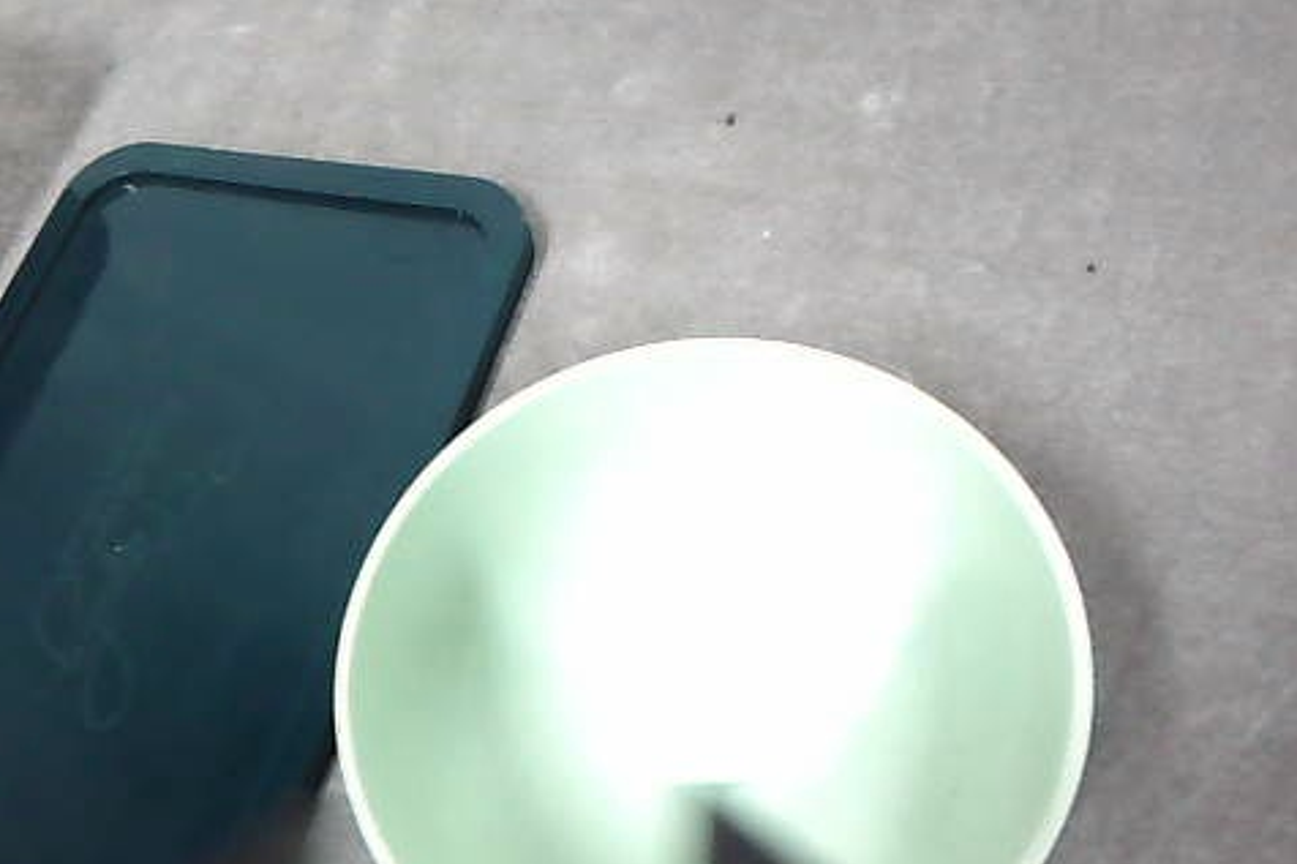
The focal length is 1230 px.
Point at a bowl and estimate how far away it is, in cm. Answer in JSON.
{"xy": [712, 671], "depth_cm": 28.4}
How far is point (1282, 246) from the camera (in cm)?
29.2
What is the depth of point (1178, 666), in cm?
25.7
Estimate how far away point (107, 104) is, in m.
0.425
